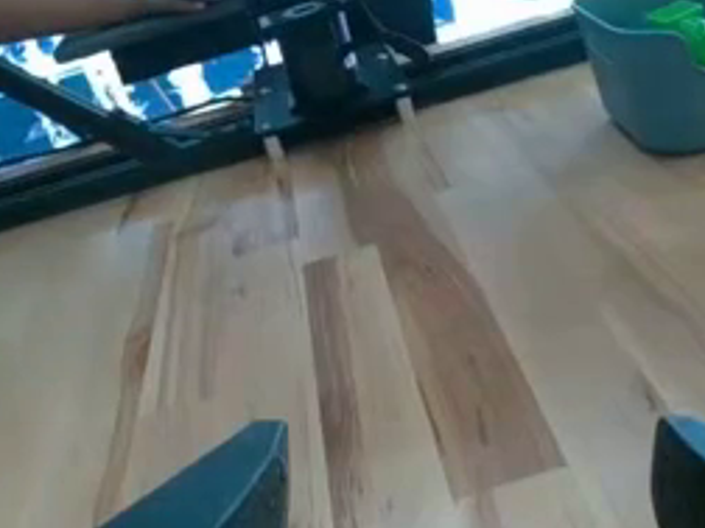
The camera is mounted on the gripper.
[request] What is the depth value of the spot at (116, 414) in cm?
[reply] Estimated at 43.9 cm.
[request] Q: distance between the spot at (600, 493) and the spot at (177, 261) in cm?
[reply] I'd say 35.5 cm.
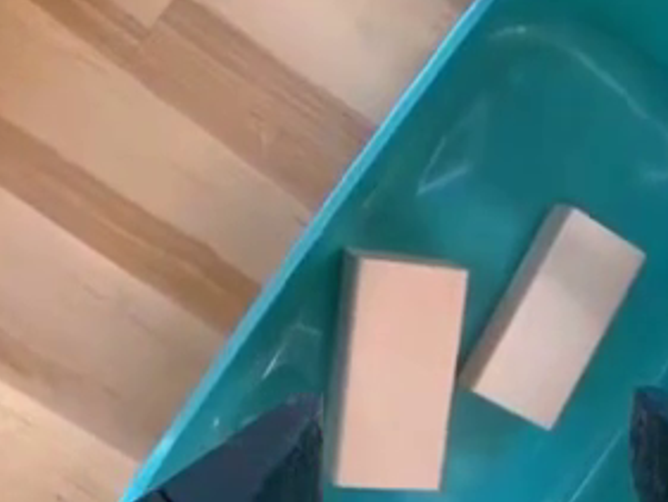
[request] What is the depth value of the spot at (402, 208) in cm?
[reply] Estimated at 22.5 cm.
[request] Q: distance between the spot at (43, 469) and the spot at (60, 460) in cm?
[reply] I'd say 0.5 cm.
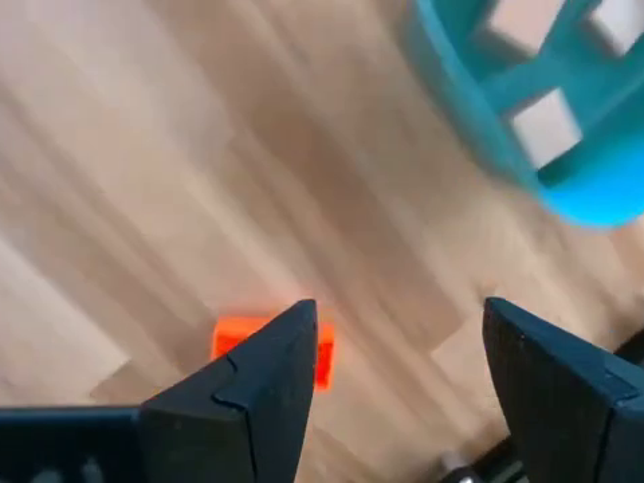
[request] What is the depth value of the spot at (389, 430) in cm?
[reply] Estimated at 27.2 cm.
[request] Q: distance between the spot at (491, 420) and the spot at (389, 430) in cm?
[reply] I'd say 6.9 cm.
